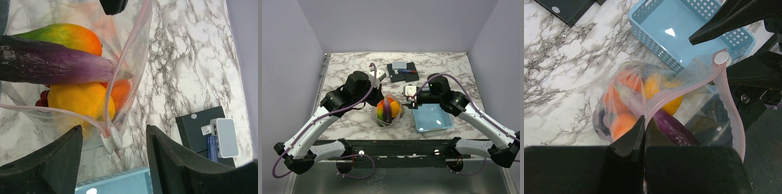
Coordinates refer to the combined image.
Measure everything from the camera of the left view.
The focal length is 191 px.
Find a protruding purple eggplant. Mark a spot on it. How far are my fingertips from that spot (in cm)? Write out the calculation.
Where the fingertips would meet: pixel (115, 130), depth: about 14.9 cm
Protruding purple eggplant: pixel (44, 62), depth: about 17.5 cm
Ahead = object depth - fingertip depth = 17.5 - 14.9 = 2.6 cm
Right of the fingertips: about -6.7 cm
Down from the fingertips: about -5.9 cm
Total distance = sqrt(ahead^2 + right^2 + down^2) = sqrt(2.6^2 + (-6.7)^2 + (-5.9)^2) = 9.3 cm
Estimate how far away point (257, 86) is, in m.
0.62
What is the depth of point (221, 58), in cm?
63.9
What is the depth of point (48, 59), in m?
0.18
